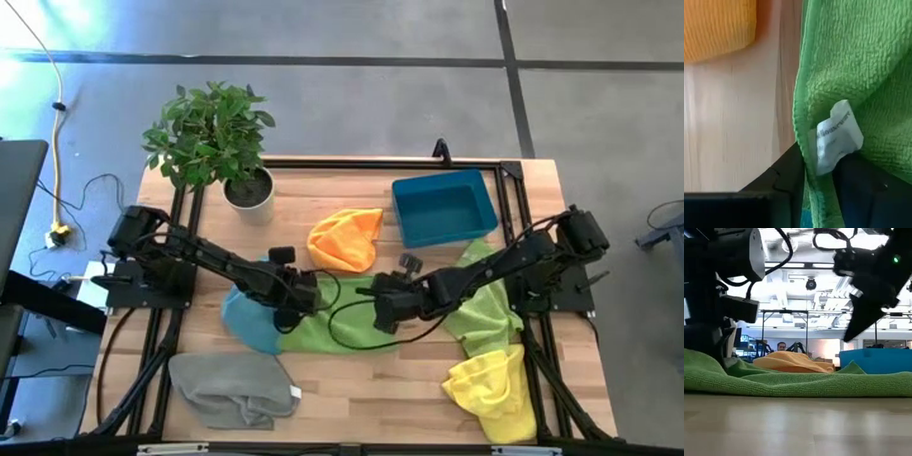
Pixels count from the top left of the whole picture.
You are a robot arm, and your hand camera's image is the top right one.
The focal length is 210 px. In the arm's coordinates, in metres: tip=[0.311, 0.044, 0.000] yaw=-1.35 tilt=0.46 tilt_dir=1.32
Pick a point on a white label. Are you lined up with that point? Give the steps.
White label: at (838, 135)
Going straight down, the gripper lands at: (827, 145)
Gap right in the picture ≈ 0.013 m
Gap up in the picture ≈ 0.014 m
Picture right, in the arm's axes = (cos(yaw), sin(yaw)) = (cos(-1.35), sin(-1.35)) = (0.219, -0.976)
Picture up, in the arm's axes = (-sin(yaw), cos(yaw)) = (0.976, 0.219)
Move = gap right * picture right + gap up * picture up = 0.013 * (0.219, -0.976) + 0.014 * (0.976, 0.219) = (0.017, -0.010) m
New position = tip + move = (0.311, 0.044) + (0.017, -0.010) = (0.328, 0.034) m
Length of the move = sqrt(0.017^2 + (-0.010)^2) = 0.01972 m
Lined up (within 0.02 m)? 0.01972 < 0.02, so yes
